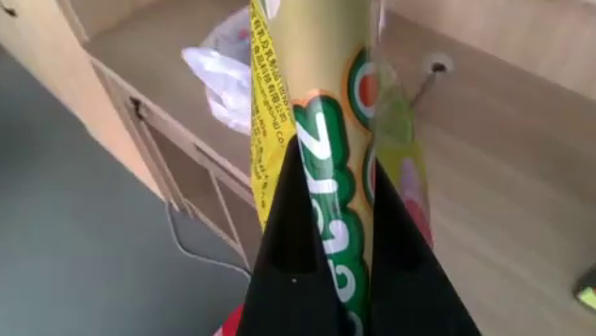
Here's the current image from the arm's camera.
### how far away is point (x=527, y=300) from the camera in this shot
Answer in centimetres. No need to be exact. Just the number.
52

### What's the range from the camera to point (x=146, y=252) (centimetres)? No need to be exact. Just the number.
135

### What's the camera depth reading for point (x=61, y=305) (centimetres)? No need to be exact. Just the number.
128

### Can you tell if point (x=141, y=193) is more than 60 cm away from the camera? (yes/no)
Yes

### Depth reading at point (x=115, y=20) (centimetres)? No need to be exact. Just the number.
88

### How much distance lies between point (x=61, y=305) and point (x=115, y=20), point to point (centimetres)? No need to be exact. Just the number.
90

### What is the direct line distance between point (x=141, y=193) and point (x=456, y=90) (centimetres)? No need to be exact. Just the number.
113

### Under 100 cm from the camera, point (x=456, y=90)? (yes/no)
Yes

